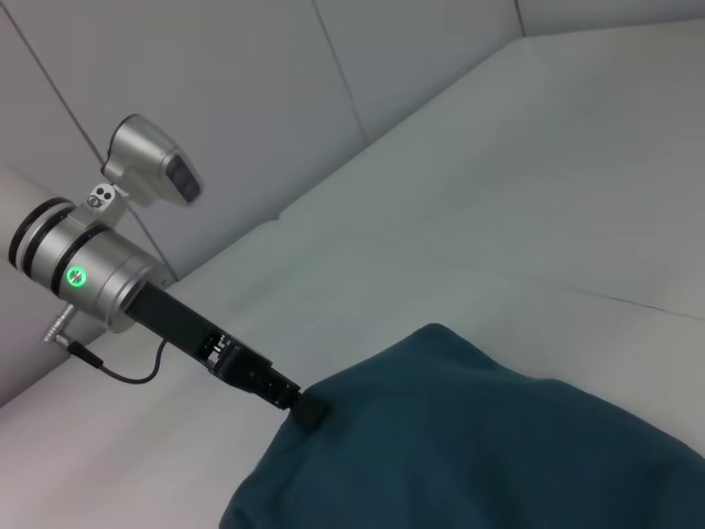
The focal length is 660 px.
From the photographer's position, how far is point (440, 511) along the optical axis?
1.462 ft

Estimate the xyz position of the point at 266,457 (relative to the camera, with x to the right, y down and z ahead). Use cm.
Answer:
(-7.6, 15.7, 54.7)

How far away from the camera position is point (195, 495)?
0.556m

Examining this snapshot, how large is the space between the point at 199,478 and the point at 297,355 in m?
0.150

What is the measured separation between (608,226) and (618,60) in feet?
1.398

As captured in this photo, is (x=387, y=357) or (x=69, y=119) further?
(x=69, y=119)

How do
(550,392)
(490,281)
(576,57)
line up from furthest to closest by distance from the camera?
1. (576,57)
2. (490,281)
3. (550,392)

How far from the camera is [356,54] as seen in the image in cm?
102.8

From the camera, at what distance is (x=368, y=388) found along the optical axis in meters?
0.569

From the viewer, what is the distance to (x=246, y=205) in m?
0.968

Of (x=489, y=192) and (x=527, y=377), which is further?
(x=489, y=192)

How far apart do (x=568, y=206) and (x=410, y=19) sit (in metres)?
0.533

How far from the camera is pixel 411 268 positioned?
0.718 meters

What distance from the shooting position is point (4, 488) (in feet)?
2.178

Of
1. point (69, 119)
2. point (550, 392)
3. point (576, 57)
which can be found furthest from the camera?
point (576, 57)

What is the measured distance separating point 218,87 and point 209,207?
0.163 meters

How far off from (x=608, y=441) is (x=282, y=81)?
0.701 metres

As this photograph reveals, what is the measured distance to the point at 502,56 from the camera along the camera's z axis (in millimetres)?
1181

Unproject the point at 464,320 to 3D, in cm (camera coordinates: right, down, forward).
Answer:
(9.5, 4.9, 60.3)

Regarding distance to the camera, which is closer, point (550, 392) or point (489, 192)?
point (550, 392)

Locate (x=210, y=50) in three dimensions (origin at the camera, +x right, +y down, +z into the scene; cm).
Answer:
(-19.6, -28.5, 88.8)

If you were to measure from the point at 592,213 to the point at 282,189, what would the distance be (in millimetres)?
488

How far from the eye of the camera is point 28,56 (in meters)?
0.761
